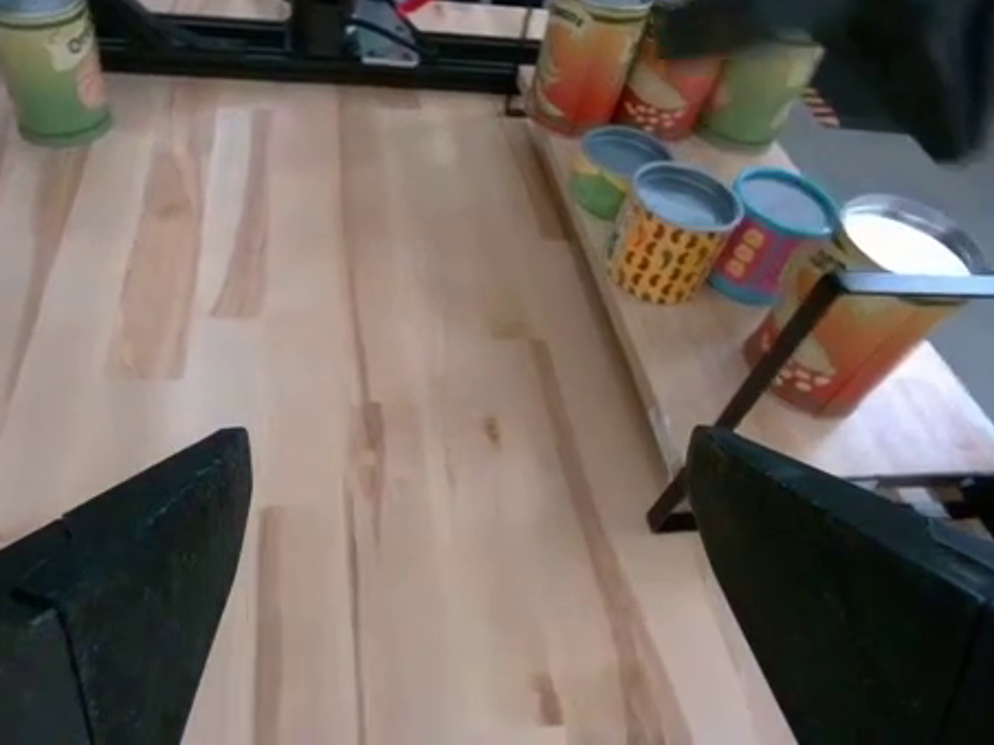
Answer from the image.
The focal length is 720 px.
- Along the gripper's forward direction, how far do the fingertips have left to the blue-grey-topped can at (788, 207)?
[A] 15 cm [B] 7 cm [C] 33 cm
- C
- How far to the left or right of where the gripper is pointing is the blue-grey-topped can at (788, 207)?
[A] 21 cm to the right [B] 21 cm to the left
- A
